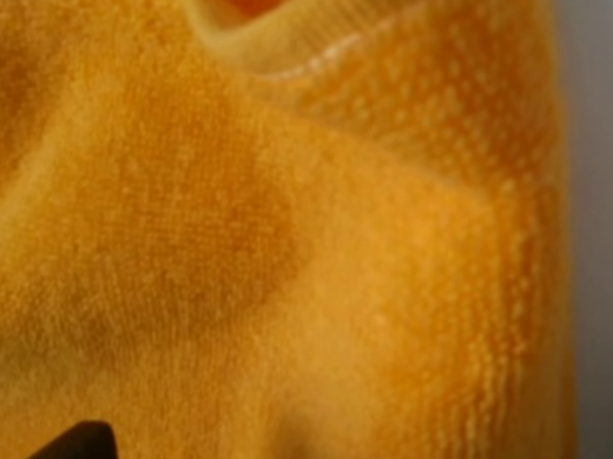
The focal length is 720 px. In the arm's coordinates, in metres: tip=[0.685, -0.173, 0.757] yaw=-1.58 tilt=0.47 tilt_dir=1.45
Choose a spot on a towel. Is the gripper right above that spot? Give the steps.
Towel: pixel (282, 251)
Where the gripper would land: (390, 436)
Error right in the picture ≈ -0.025 m
Error up in the picture ≈ 0.026 m
Picture right, in the arm's axes = (cos(yaw), sin(yaw)) = (cos(-1.58), sin(-1.58)) = (-0.009, -1.000)
Picture up, in the arm's axes = (-sin(yaw), cos(yaw)) = (1.000, -0.009)
Move = error right × picture right + error up × picture up = -0.025 × (-0.009, -1.000) + 0.026 × (1.000, -0.009) = (0.026, 0.025) m
Goal = tip + move = (0.685, -0.173) + (0.026, 0.025) = (0.711, -0.148) m
Length of the move = √(0.026² + 0.025²) = 0.036 m
Lined up (within 0.02 m)? 0.036 ≥ 0.02, so no
